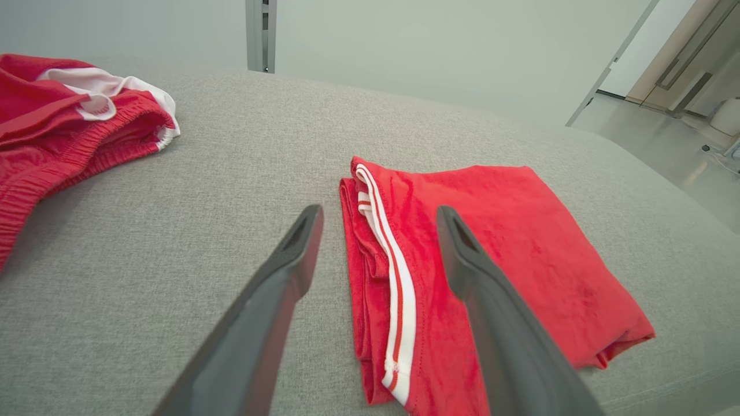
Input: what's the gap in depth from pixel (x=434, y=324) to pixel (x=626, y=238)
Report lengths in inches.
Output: ~4.9 in
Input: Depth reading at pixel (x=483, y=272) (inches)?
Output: ~2.9 in
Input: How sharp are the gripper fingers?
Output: The gripper fingers look blurry and out of focus.
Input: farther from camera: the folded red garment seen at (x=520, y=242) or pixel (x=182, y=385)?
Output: The folded red garment seen at (x=520, y=242)
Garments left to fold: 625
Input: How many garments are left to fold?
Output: 625 garments
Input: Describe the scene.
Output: A folded red garment with white striped trim lies on a grey fabric-like surface, with two dark gripper fingers in front of it. Another red and white garment is bunched up at the left edge. Pale panels stand behind the surface, and a shiny floor shows at the upper right.
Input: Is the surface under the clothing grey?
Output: Yes, the surface is grey.
